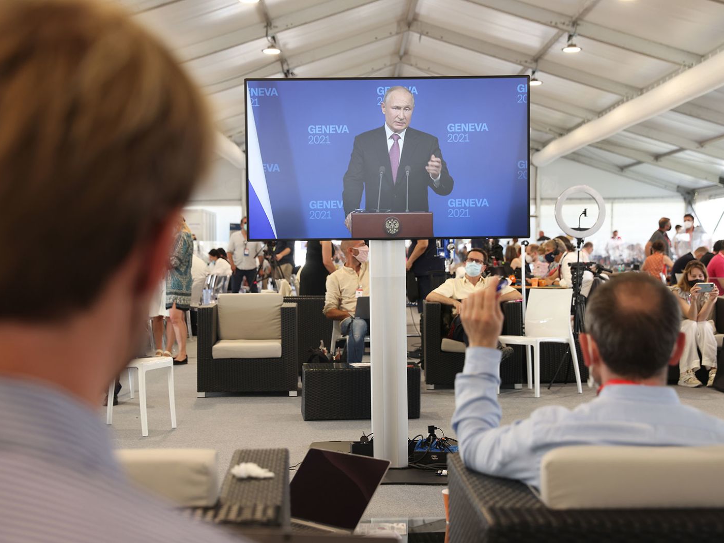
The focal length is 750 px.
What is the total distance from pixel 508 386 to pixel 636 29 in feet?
21.0

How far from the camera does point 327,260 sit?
6939 millimetres

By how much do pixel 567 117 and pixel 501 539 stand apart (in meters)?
16.8

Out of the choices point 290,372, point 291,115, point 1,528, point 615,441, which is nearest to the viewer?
point 1,528

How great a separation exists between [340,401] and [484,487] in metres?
3.44

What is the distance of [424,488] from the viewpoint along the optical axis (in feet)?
11.3

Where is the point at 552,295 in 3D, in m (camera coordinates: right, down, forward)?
(1.61, 0.20, 6.35)

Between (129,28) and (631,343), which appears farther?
(631,343)

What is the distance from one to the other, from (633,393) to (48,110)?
4.85 feet

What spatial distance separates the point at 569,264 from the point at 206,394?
3.65 metres

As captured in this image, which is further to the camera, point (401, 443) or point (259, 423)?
point (259, 423)

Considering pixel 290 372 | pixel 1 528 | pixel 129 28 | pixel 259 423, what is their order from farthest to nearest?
pixel 290 372 → pixel 259 423 → pixel 129 28 → pixel 1 528

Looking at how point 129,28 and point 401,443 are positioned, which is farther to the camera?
point 401,443

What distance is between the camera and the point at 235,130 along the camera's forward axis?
1691cm

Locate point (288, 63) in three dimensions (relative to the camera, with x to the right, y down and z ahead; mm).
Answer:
(-1304, -3673, 13231)

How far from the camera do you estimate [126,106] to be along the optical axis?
1.09 feet

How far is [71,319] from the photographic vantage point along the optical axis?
13.3 inches

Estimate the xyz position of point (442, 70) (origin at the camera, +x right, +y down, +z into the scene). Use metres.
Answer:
(1.69, -4.22, 15.78)

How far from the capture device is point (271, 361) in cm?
590

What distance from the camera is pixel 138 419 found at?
503 cm

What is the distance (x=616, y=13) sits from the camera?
10006mm

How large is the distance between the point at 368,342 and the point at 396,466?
511cm

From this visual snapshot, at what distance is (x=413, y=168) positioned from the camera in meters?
3.28
